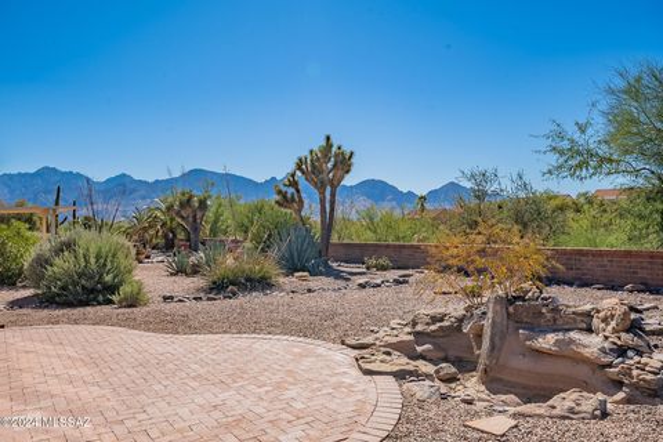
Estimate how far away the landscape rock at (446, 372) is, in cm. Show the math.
Edges: (433, 372), (459, 372)
Actual size ≈ 26.4 cm
Size in pixels = 459 - 433 = 26 px
Focal length ≈ 510 px
Distance from the camera = focal length × actual size / size in pixels = 510 × 26.4 / 26 = 517.8 cm
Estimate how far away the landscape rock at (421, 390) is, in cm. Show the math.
Edges: (404, 391), (440, 389)
Actual size ≈ 32.3 cm
Size in pixels = √((440 - 404)² + (391 - 389)²) = 36 px
Distance from the camera = focal length × actual size / size in pixels = 510 × 32.3 / 36 = 457.6 cm
